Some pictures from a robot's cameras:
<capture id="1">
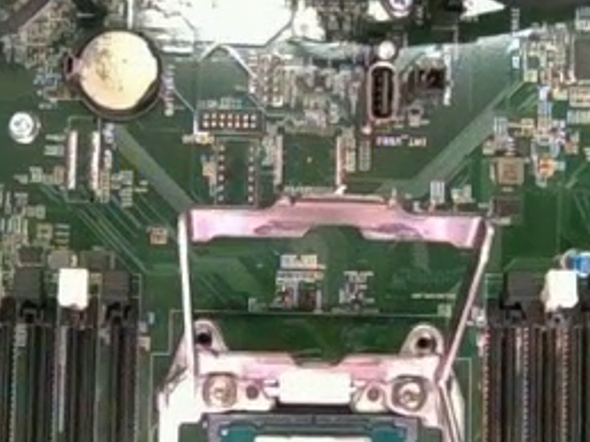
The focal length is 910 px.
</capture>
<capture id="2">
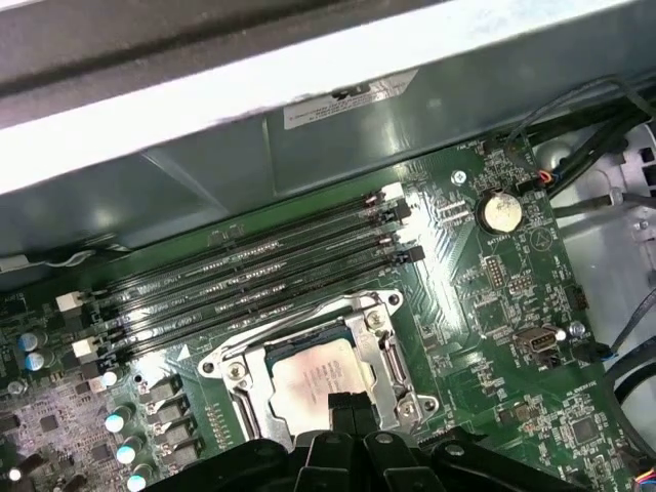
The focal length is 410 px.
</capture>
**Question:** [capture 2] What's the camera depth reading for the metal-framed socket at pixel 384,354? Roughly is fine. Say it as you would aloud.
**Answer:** nineteen centimetres

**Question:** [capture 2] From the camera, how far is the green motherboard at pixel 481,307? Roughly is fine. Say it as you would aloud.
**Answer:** twenty-one centimetres

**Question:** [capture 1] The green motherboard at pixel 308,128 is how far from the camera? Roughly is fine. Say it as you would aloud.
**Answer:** twenty-three centimetres

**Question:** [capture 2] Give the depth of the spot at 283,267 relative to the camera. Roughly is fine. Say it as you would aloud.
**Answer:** nineteen centimetres

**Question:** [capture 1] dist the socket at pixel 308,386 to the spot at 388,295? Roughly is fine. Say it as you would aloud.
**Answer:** three centimetres

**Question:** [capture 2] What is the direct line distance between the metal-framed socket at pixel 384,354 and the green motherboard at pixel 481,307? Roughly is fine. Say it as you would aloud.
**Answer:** six centimetres

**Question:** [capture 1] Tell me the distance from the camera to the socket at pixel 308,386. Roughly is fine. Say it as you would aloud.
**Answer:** twenty-two centimetres

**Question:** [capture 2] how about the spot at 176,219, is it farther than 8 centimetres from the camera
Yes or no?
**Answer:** yes

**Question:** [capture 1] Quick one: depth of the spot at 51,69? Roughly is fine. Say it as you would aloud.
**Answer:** twenty-three centimetres

